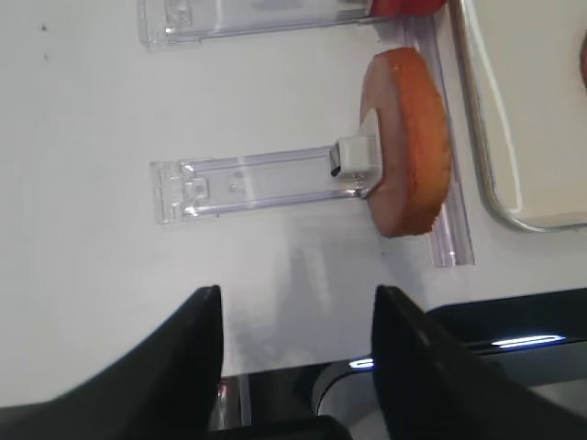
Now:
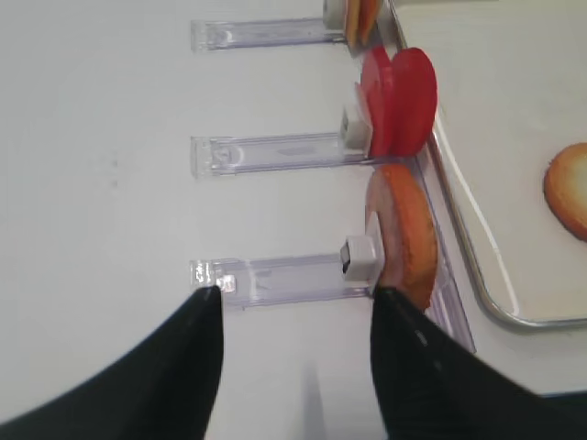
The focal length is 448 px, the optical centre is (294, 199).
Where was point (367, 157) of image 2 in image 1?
[368, 14]
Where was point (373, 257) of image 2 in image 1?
[369, 164]
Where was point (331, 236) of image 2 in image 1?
[319, 125]
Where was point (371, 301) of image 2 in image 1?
[364, 202]
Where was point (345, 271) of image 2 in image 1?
[334, 175]
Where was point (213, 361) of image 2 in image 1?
on the gripper
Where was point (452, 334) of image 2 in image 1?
[450, 236]
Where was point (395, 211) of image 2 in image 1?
[402, 125]
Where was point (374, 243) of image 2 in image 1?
[371, 145]
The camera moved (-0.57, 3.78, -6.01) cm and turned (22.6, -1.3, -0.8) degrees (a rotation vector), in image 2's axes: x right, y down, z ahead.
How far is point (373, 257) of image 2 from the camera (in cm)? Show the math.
Match in image 1: (369, 164)
Lens distortion: small
With the camera's turn undone = (369, 164) rotated by (-22.6, 1.3, 0.8) degrees = (383, 347)
Shift in y = 347 - 257 = 90 px
Pixels from centre = 347 - 199 = 148 px
Depth = (focal length × move down - pixels from centre × move ahead) / shift = (448 × 3.78 - 148 × (-6.01)) / 90 = (1693.44 - (-889.48)) / 90 = 2582.92 / 90 = 28.7 cm
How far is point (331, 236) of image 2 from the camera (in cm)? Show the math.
Match in image 1: (319, 125)
Lens distortion: small
With the camera's turn undone = (319, 125) rotated by (-22.6, 1.3, 0.8) degrees = (330, 305)
Shift in y = 305 - 236 = 69 px
Pixels from centre = 305 - 199 = 106 px
Depth = (focal length × move down - pixels from centre × move ahead) / shift = (448 × 3.78 - 106 × (-6.01)) / 69 = (1693.44 - (-637.06)) / 69 = 2330.5 / 69 = 33.8 cm
